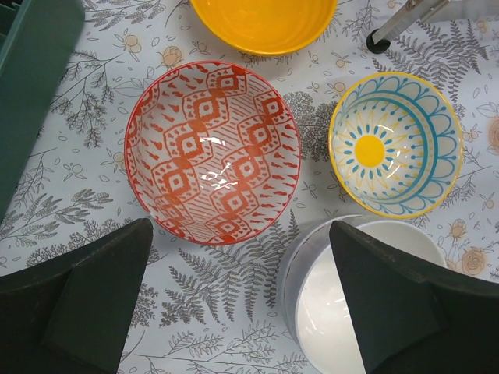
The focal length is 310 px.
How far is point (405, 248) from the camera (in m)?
0.218
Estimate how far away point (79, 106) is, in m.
0.267
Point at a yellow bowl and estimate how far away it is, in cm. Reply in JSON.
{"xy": [263, 27], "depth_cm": 28.1}
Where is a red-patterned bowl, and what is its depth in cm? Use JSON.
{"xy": [212, 142], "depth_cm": 24.0}
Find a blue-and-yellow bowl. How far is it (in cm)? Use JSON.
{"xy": [395, 136], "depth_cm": 29.6}
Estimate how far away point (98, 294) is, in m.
0.096
